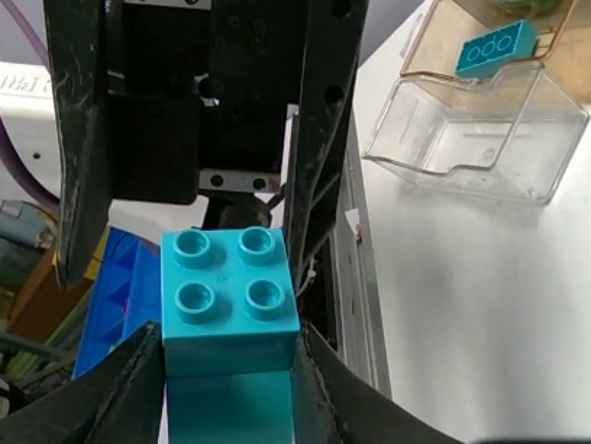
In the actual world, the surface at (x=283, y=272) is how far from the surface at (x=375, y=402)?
approx. 2.1 inches
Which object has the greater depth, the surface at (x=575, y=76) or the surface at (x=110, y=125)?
the surface at (x=575, y=76)
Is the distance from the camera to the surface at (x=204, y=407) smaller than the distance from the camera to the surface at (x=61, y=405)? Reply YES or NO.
NO
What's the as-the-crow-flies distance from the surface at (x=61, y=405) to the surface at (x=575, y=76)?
approx. 16.5 inches
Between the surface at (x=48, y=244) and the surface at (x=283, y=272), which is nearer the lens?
the surface at (x=283, y=272)
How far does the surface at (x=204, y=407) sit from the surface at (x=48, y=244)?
approx. 210.3 inches
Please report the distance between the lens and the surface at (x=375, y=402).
approx. 3.6 inches
